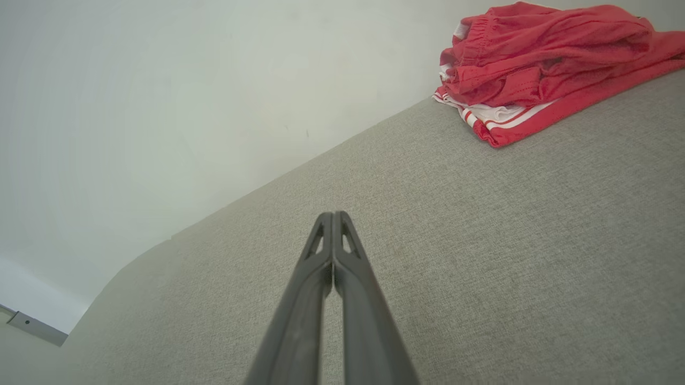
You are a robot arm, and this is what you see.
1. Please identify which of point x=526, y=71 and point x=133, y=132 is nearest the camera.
Point x=526, y=71.
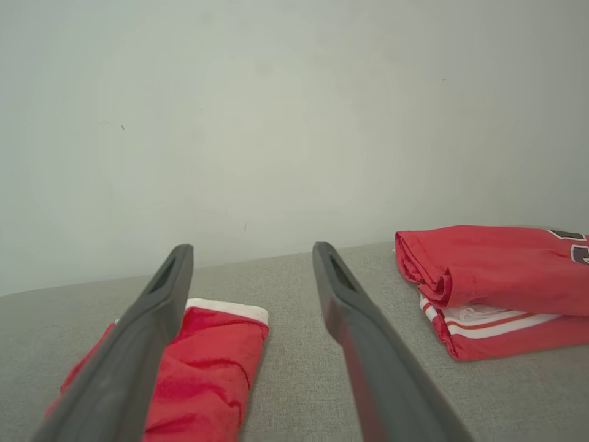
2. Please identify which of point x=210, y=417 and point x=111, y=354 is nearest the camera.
Point x=111, y=354.
